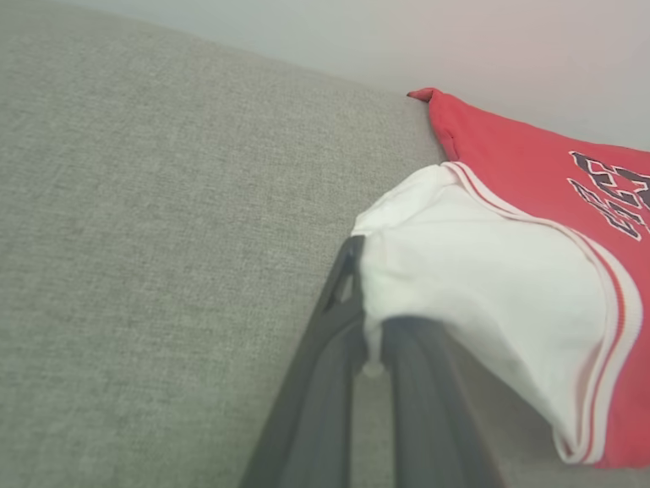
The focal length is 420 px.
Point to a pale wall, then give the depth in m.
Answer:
(355, 4), 0.413 m

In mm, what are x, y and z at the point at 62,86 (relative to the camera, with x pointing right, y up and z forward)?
(-134, 81, 222)

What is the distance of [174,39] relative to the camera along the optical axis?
0.289 meters

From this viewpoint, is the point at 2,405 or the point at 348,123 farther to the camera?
the point at 348,123

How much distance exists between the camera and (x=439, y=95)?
1.071ft

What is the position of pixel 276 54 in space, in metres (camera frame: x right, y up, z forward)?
(-0.055, 0.212, 0.460)

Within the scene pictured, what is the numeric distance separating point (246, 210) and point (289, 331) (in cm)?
6.2

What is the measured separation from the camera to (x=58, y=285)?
0.151 m

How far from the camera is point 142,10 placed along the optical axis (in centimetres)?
43.6

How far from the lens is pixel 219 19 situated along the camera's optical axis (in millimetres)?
438

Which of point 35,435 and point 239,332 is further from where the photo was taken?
point 239,332

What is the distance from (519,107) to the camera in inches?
19.12

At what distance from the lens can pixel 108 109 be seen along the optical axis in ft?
0.712

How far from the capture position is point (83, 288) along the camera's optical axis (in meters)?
0.152

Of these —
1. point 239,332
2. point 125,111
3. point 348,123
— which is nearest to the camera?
point 239,332

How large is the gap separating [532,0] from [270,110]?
1.111ft

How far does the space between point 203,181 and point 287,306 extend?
0.245 ft

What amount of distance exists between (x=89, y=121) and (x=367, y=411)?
0.600 feet
